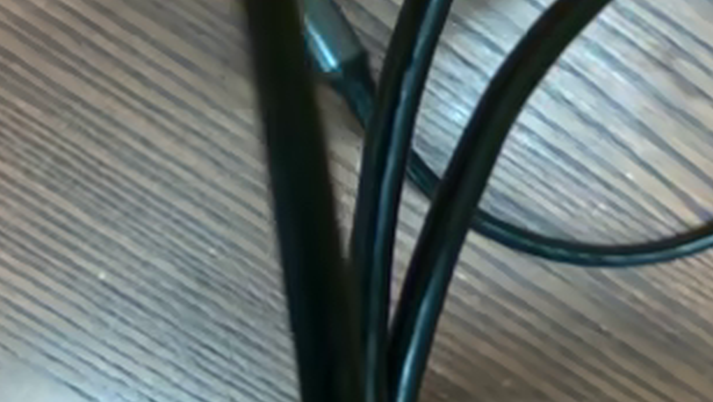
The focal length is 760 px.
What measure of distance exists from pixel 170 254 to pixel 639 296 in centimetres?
10.5

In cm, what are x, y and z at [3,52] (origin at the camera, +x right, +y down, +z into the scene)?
(-7.4, -3.1, 16.1)

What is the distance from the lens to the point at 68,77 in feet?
0.529

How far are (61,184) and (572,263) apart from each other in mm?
113

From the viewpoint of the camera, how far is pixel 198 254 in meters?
0.166

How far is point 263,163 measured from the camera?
6.43 inches

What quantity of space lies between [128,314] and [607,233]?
0.354ft

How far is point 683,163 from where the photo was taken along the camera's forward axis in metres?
0.164

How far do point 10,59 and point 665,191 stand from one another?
0.471 ft

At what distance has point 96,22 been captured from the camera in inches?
6.30

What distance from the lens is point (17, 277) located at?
0.167 metres

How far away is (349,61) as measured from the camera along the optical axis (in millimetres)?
158

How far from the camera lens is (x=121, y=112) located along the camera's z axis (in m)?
0.162

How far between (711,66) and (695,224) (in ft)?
0.114

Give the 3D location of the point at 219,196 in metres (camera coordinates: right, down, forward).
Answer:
(-0.029, -0.001, 0.165)

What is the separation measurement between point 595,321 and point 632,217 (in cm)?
2.5

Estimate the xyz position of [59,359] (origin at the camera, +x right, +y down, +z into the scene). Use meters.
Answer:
(-0.066, 0.036, 0.170)

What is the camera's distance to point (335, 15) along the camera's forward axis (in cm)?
15.8
